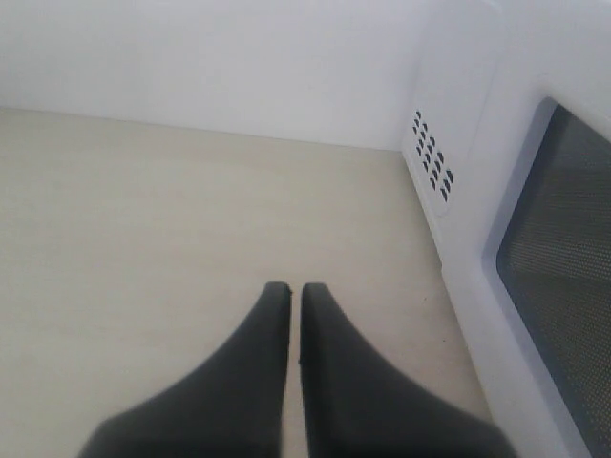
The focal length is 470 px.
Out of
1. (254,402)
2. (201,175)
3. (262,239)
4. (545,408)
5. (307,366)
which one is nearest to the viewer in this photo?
(254,402)

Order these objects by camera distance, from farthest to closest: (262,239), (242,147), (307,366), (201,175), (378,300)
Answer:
(242,147) → (201,175) → (262,239) → (378,300) → (307,366)

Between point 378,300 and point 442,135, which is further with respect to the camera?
point 442,135

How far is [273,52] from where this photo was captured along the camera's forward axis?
60.7 centimetres

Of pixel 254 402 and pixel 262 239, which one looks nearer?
pixel 254 402

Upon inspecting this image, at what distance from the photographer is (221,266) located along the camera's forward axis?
0.428 meters

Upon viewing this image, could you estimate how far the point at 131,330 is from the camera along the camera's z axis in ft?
1.169

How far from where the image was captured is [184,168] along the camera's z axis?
0.582m

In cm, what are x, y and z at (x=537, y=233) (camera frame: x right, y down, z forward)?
(15.1, 1.6, 30.6)

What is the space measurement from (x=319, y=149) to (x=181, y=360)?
39.7 cm

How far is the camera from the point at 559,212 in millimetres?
285

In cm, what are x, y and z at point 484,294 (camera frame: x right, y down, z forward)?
(13.2, 6.3, 34.4)

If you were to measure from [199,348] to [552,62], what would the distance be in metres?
0.304

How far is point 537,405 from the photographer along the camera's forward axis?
26.8 cm

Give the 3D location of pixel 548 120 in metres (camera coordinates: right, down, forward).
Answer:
(0.154, -0.055, 0.298)

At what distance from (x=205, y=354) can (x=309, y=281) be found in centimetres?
11.8

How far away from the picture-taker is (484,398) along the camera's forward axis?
33.0 cm

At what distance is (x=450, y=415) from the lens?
6.2 centimetres

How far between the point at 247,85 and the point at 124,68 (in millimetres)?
164

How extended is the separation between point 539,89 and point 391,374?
11.12 inches

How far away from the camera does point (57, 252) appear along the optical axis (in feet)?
1.397

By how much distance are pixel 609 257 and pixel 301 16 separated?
17.92 inches

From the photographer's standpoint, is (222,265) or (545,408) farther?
(222,265)
